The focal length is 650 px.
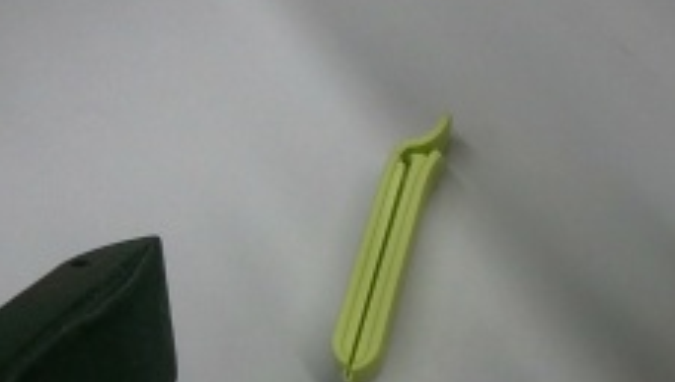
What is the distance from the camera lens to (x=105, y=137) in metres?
0.176

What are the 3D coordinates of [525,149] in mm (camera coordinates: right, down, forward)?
(49, -11, 163)

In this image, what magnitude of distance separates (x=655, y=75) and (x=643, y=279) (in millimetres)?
62

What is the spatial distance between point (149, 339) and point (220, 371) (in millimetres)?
63

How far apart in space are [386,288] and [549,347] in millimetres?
40

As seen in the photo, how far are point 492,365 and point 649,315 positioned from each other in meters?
0.039

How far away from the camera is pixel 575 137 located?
0.163 m

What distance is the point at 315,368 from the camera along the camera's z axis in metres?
0.141

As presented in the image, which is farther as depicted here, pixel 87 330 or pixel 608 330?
pixel 608 330

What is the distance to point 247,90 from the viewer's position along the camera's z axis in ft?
0.591

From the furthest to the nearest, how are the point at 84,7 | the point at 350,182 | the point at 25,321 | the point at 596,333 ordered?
the point at 84,7 > the point at 350,182 > the point at 596,333 > the point at 25,321

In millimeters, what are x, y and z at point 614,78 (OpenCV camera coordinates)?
(77, -31, 172)

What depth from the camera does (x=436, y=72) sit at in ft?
0.583

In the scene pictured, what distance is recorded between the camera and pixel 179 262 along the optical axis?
6.18 inches

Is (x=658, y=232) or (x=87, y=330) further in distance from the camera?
(x=658, y=232)

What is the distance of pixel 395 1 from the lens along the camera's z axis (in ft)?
0.630

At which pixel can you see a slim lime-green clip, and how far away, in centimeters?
[389,253], 13.9 centimeters

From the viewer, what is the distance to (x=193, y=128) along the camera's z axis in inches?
6.90
